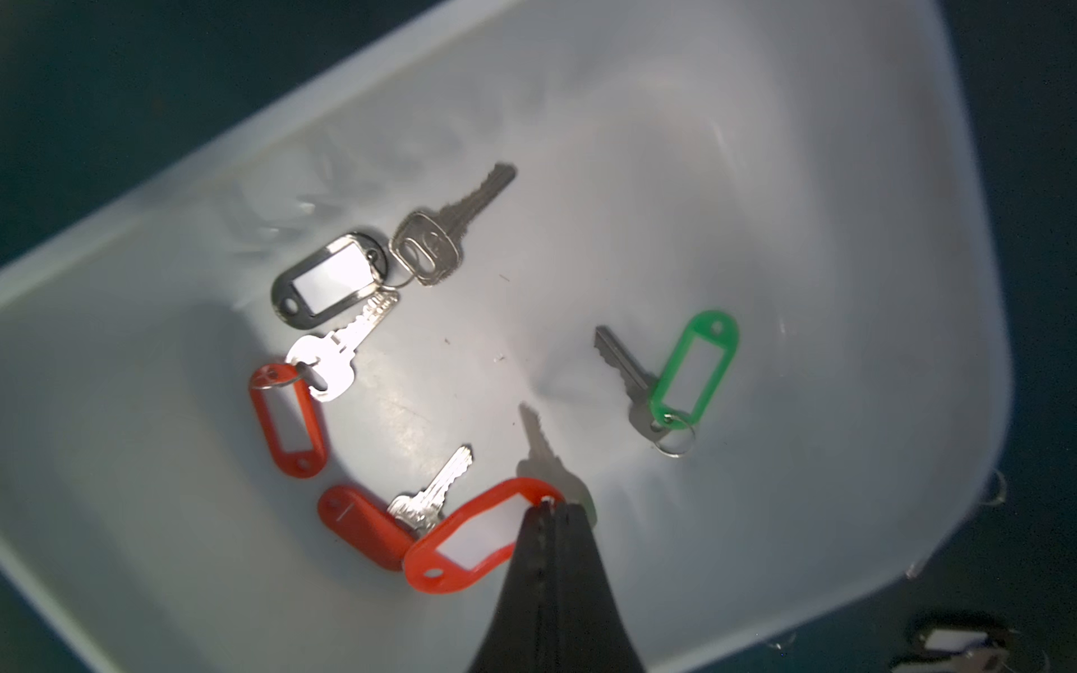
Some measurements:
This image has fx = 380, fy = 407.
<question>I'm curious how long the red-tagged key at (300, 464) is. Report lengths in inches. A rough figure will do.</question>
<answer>2</answer>
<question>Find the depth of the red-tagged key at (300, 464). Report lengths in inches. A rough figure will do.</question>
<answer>6</answer>
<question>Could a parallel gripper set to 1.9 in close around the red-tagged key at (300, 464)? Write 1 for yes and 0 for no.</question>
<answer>1</answer>
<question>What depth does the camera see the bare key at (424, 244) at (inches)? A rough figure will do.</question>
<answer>5</answer>
